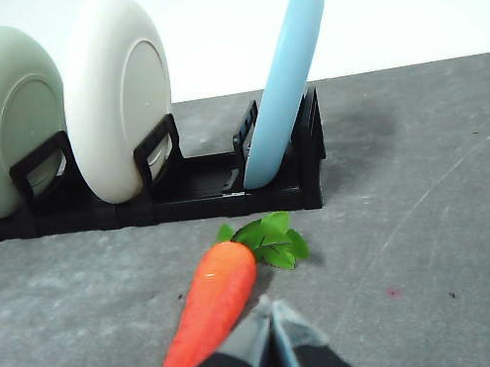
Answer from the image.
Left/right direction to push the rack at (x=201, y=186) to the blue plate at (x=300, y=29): right.
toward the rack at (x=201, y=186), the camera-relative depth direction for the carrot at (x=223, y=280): farther
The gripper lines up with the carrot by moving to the left.
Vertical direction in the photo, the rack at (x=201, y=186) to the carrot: down.
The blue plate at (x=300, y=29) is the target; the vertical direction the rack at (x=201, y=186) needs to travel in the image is up.
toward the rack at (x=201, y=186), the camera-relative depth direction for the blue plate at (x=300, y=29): farther
